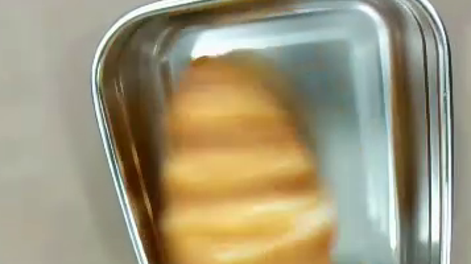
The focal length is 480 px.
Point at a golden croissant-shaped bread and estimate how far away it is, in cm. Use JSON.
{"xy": [247, 227], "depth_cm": 17.7}
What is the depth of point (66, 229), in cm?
24.8
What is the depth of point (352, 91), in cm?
21.4
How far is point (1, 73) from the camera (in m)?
0.213
